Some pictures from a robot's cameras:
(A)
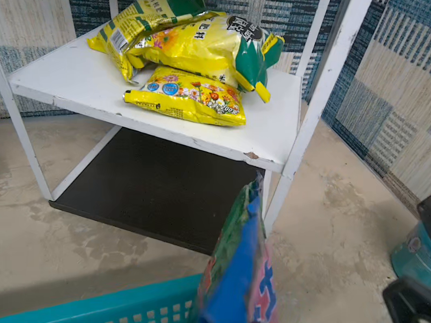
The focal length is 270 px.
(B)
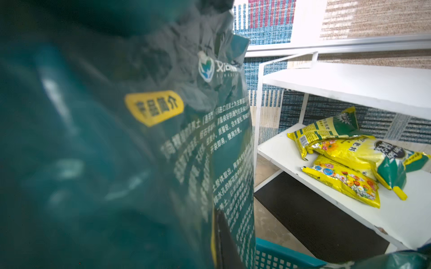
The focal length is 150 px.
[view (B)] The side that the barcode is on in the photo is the right.
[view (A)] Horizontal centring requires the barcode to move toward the right.
